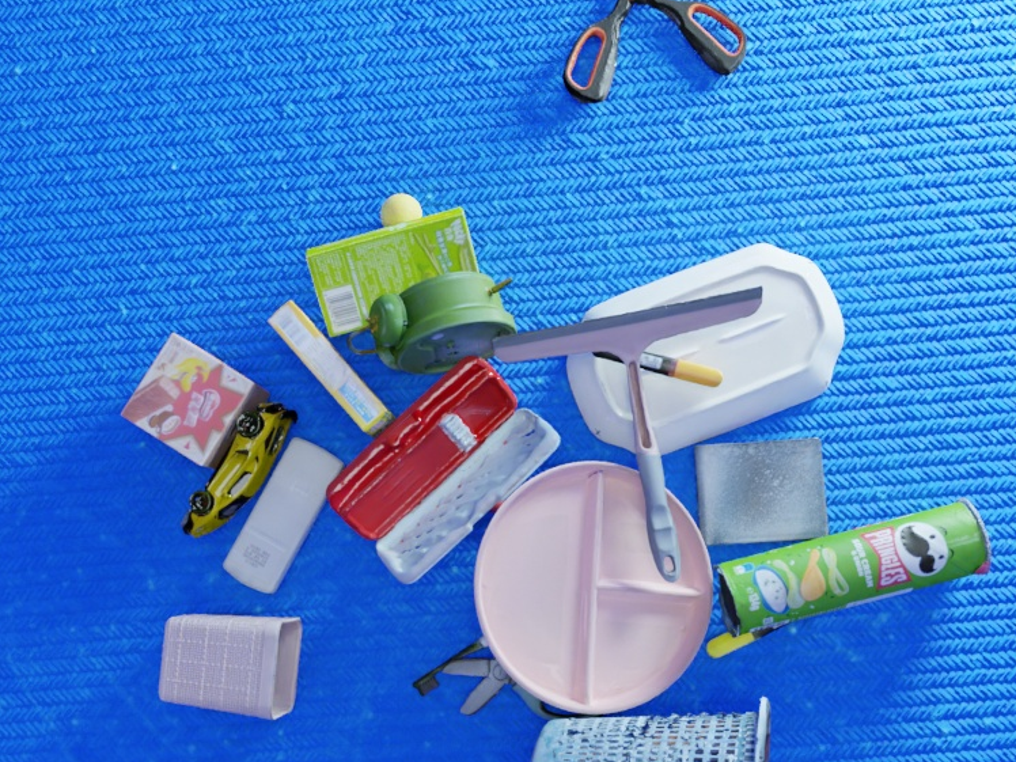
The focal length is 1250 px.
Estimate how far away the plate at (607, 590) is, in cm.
114.6
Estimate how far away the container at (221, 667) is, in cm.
116.4
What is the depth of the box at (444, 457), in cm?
115.4
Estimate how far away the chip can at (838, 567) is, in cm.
113.2
